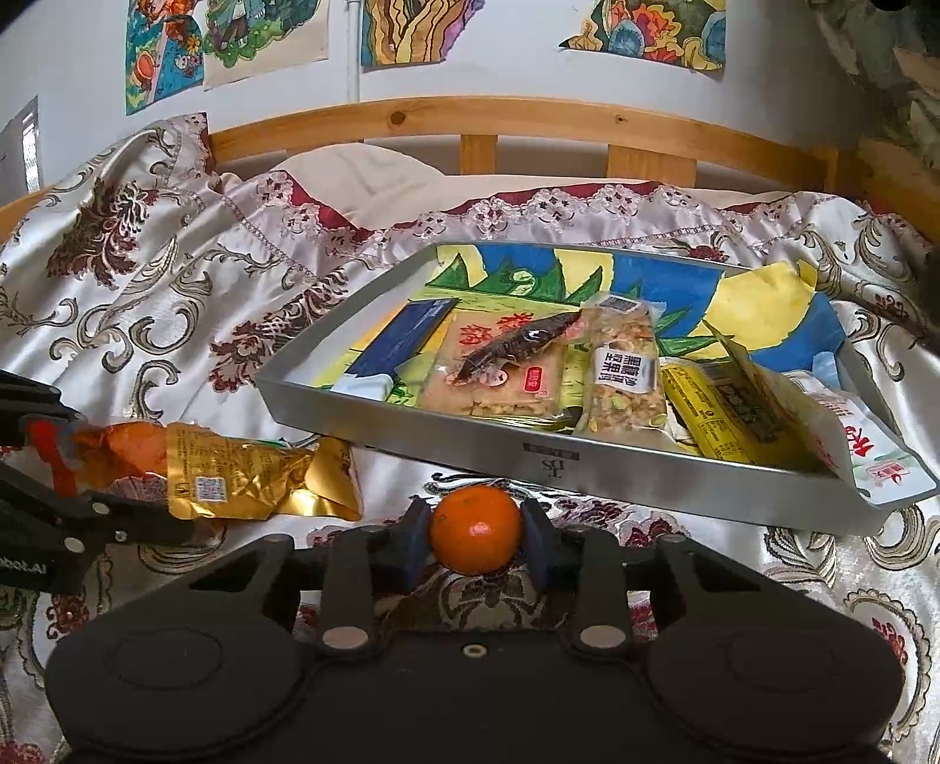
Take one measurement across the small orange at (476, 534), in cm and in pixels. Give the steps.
True size ≈ 3.0 cm
Edge pixels: (476, 484), (476, 575)
Size in the image = 575 - 484 = 91 px
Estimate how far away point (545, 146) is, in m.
0.484
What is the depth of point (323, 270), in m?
0.447
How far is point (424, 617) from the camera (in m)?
0.142
